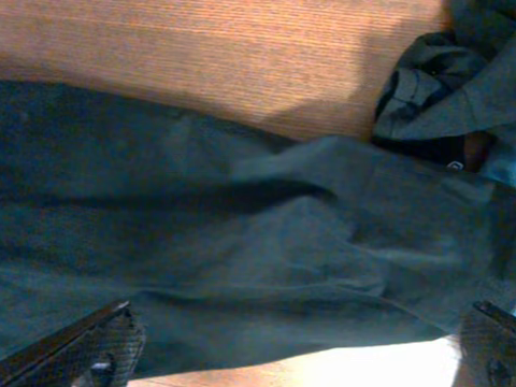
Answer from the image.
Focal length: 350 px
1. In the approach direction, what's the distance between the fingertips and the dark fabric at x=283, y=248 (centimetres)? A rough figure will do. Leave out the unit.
19
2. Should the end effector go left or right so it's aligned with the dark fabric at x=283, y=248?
left
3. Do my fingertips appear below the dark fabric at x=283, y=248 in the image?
yes
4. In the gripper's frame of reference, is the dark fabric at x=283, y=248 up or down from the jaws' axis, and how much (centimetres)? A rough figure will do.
down 10
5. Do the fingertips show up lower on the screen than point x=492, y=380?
no
